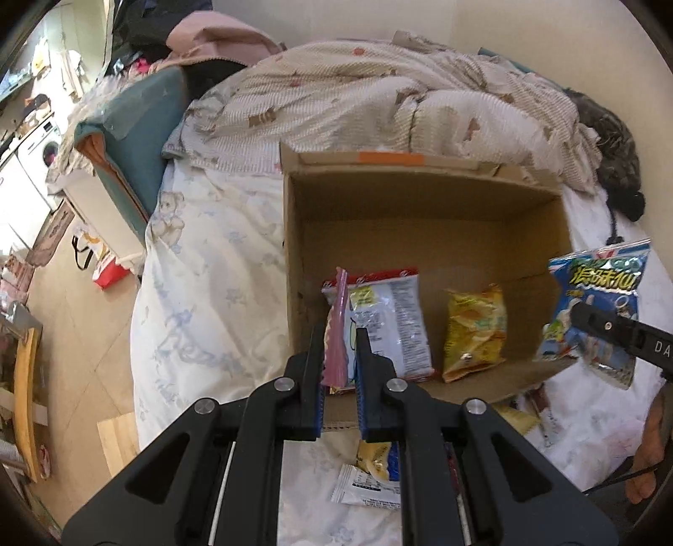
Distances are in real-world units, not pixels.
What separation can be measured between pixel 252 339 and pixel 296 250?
126 mm

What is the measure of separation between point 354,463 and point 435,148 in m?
0.47

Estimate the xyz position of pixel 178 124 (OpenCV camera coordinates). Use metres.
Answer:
(-0.413, -0.377, 0.499)

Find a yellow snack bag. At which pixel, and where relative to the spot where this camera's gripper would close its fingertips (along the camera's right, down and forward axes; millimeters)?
(472, 328), offset (132, 23, 94)

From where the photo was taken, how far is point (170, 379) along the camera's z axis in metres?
0.23

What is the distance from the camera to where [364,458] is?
176mm

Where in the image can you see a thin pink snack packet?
(336,336)

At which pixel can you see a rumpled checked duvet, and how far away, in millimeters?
(378, 105), 410 millimeters

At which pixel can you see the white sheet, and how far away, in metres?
(202, 294), 0.291 metres

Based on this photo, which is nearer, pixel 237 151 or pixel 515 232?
pixel 515 232

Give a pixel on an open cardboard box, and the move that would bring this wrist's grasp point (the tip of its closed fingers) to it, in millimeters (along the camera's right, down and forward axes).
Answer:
(420, 201), offset (79, -99, 101)

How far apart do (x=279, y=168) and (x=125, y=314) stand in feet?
2.79

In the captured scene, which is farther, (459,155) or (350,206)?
(459,155)

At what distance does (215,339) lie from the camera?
0.26 metres

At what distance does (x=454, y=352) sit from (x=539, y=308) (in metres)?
0.13

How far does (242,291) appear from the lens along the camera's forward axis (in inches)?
11.79

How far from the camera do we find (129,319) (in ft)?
2.39

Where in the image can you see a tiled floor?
[71, 336]

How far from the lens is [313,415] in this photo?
67mm

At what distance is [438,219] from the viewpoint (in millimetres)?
280

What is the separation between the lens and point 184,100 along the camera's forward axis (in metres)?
0.52

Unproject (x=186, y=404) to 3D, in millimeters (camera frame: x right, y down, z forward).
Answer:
(-163, 145, 215)

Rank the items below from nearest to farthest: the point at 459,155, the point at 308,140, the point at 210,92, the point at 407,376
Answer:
the point at 407,376 < the point at 459,155 < the point at 308,140 < the point at 210,92
